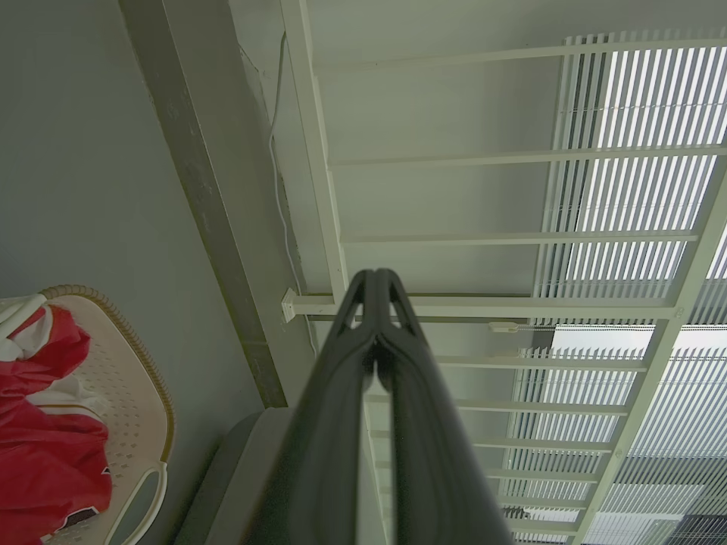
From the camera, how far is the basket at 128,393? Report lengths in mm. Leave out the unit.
470
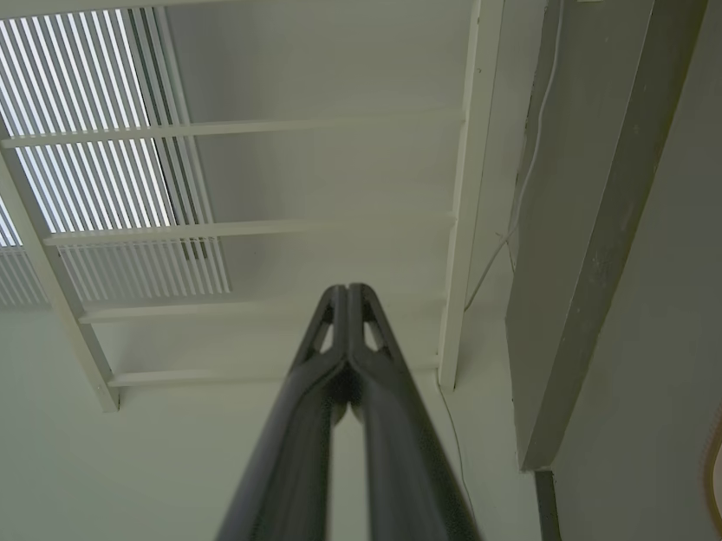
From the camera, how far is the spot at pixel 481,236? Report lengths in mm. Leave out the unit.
1071
